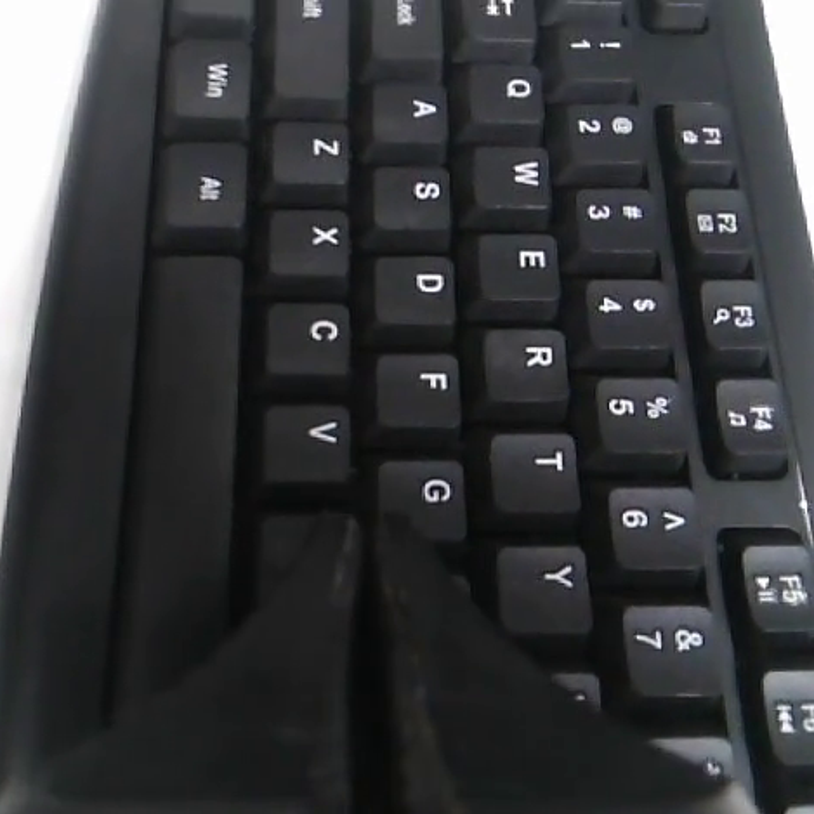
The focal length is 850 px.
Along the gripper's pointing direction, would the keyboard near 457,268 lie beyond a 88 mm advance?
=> No
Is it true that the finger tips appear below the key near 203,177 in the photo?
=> Yes
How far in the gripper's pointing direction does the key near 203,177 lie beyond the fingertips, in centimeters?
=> About 6.3 cm
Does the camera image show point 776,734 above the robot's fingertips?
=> No
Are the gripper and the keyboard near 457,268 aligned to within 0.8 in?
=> No
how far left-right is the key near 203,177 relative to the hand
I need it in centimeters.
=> 2.9 cm left
